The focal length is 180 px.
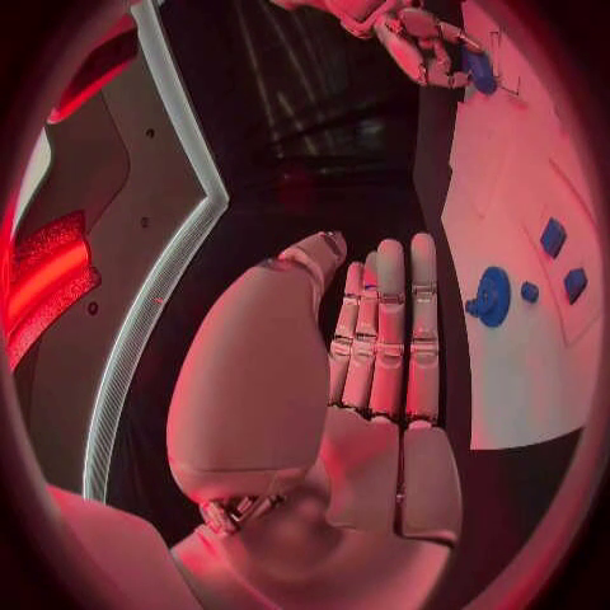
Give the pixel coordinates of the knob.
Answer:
[491,295]

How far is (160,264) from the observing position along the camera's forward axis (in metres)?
1.223
